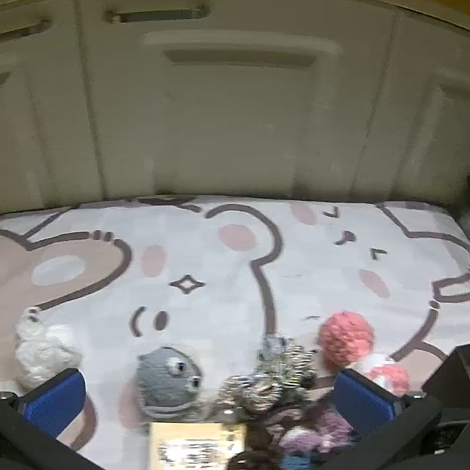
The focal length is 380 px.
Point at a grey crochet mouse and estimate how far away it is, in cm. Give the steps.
Position in the image: (167, 375)
Edges: (137, 384), (202, 383)
Size in pixels = sqrt((202 - 137)**2 + (384 - 383)**2) = 65 px
Physical size ~ 5.1 cm
Distance = focal length * physical size / size in pixels = 380 * 5.1 / 65 = 29.8 cm
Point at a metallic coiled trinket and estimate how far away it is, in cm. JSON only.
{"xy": [269, 378], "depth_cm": 29.4}
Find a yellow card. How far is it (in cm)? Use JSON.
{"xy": [195, 446], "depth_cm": 26.3}
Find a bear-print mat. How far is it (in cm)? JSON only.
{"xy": [210, 258], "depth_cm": 43.0}
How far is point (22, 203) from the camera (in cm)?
48.1
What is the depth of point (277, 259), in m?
0.432
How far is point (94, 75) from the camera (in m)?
0.359
